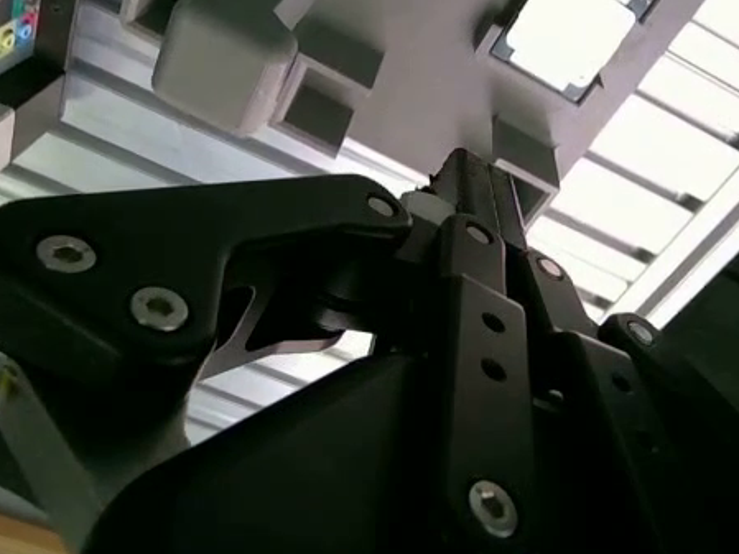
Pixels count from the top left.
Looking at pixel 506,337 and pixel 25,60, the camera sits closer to pixel 506,337.
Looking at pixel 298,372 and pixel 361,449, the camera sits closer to pixel 361,449.
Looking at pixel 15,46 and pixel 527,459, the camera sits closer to pixel 527,459.
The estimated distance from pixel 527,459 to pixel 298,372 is 38.2 centimetres.
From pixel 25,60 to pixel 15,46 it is 1.5 centimetres.
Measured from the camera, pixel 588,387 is 9.2 centimetres away.
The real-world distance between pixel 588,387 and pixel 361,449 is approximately 3.7 centimetres.
